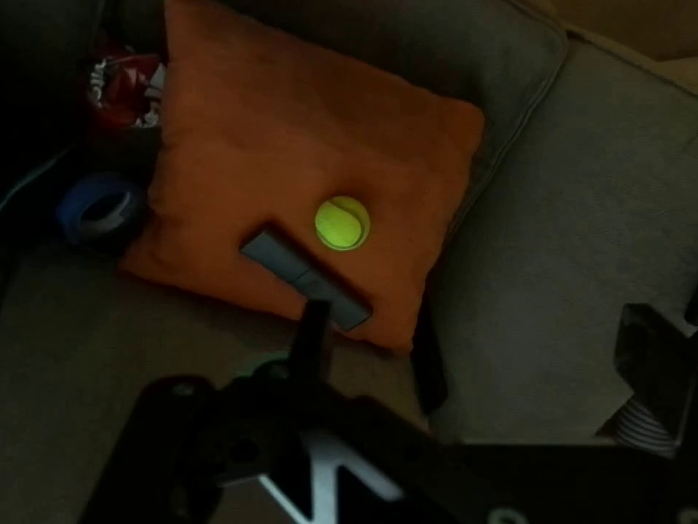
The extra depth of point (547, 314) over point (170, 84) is 0.135 m.
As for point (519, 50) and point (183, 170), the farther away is point (519, 50).
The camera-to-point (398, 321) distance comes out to 0.749 m.
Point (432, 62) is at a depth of 0.720 m.
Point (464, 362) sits 0.807 m from the camera.
